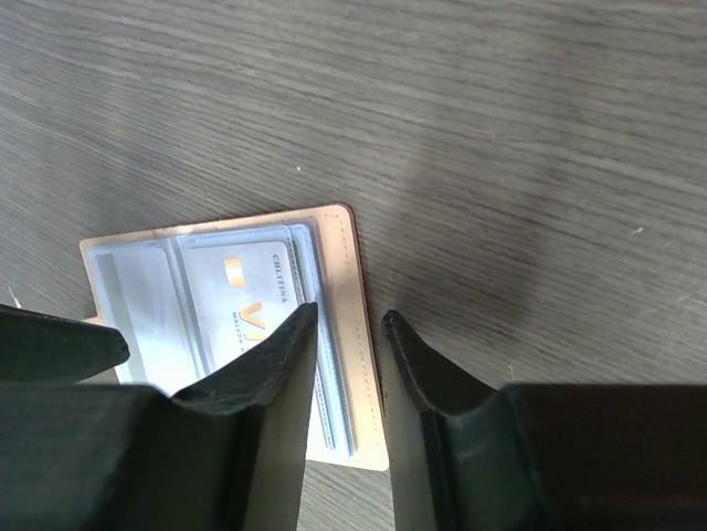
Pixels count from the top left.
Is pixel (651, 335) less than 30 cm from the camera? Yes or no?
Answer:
yes
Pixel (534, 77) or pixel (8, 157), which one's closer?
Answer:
pixel (534, 77)
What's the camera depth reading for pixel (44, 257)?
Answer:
24.7 cm
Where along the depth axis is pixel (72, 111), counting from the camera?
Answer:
20.3 cm
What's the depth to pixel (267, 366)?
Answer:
9.1 cm
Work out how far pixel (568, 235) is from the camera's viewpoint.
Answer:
12.0 cm
